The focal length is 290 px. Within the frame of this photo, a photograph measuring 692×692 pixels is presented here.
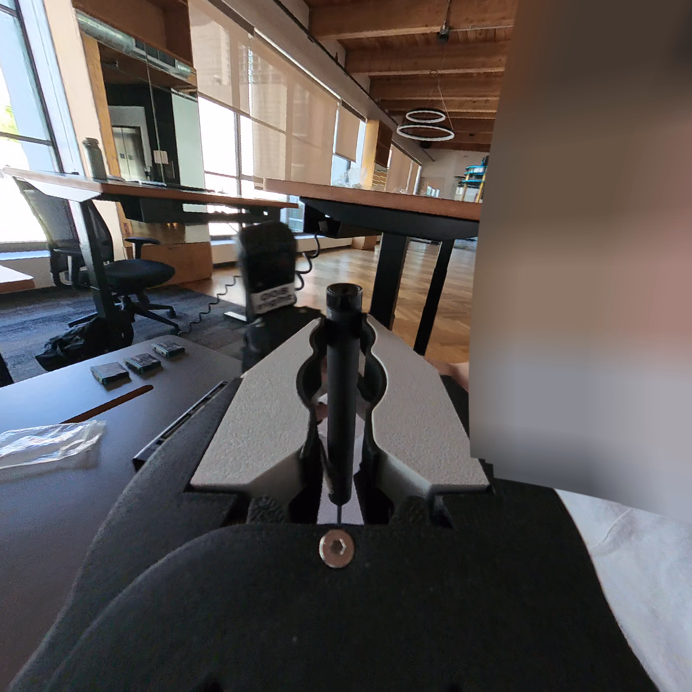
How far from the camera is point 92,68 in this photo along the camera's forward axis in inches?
83.07

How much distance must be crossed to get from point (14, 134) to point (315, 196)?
10.650ft

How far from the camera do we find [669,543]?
0.808 ft

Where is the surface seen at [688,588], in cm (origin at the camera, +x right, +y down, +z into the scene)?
(26.2, 18.5, 22.2)

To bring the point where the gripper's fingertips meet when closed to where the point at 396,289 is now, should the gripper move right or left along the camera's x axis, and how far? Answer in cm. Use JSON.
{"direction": "right", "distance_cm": 14.0}

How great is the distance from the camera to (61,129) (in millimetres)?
2407

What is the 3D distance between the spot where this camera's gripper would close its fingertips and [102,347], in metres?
1.929

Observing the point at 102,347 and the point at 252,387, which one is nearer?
the point at 252,387

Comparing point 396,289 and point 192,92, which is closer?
point 396,289

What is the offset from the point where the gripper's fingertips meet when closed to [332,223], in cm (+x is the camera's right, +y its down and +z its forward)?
(-4.2, -38.6, 79.8)

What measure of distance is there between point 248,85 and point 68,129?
232.1 cm

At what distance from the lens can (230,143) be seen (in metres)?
3.992

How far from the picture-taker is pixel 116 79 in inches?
89.56

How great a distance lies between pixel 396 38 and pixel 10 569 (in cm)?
670.8

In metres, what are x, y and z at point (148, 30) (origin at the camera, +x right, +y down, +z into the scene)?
(-1.760, -2.813, 2.585)

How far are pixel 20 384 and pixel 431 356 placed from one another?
2.246 metres

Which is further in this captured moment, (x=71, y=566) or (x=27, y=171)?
(x=27, y=171)

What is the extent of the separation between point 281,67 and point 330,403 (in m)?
5.623

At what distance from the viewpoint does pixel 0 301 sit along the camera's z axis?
230.3cm

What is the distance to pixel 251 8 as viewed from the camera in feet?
11.126

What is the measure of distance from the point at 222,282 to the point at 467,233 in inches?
132.11

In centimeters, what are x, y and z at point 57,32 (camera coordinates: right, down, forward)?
(-205.9, -223.9, 207.2)

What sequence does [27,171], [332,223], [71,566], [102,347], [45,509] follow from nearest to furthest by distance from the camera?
[71,566] < [45,509] < [332,223] < [27,171] < [102,347]

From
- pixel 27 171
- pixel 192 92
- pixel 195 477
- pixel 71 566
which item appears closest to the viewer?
pixel 195 477

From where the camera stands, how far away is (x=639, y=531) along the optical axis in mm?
271

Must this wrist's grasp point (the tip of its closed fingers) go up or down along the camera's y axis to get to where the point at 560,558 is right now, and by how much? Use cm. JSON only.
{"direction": "down", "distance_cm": 5.2}

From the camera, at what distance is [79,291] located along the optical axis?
270.1cm
